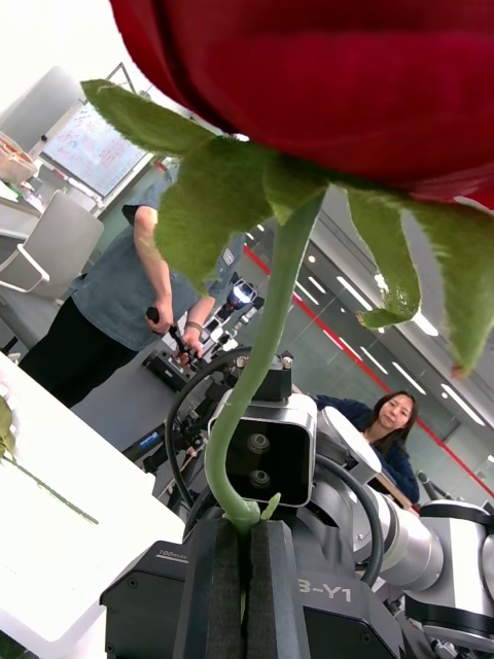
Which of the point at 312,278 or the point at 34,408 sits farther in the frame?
the point at 312,278

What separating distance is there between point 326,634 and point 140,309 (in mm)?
1327

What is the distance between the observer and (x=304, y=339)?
5656 millimetres

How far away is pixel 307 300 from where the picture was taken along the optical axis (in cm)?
567.3

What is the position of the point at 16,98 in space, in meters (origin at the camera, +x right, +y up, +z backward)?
(-1.627, 1.653, -2.849)

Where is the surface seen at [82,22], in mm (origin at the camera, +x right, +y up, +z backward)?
(-1145, 2175, -2820)

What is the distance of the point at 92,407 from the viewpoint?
2.90m

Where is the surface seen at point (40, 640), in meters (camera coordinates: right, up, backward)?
(-0.212, -0.323, -0.414)

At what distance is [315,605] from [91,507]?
2.057 feet

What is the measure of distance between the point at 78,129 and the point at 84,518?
139.50 inches

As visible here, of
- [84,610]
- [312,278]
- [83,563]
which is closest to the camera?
[84,610]

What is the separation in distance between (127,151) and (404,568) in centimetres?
476.4

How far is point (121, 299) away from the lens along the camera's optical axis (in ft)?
4.50

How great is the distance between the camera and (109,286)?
1.36 metres

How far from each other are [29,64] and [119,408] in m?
2.53

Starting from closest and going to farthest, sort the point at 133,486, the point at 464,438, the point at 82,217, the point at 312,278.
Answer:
the point at 133,486, the point at 82,217, the point at 464,438, the point at 312,278

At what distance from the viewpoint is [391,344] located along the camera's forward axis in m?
5.35

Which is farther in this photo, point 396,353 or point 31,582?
point 396,353

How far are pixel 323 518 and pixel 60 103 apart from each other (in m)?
3.92

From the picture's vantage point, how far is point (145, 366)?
4380 mm

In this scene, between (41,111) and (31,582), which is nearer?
(31,582)

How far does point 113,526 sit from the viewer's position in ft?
2.13

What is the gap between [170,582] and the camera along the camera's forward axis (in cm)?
15.4
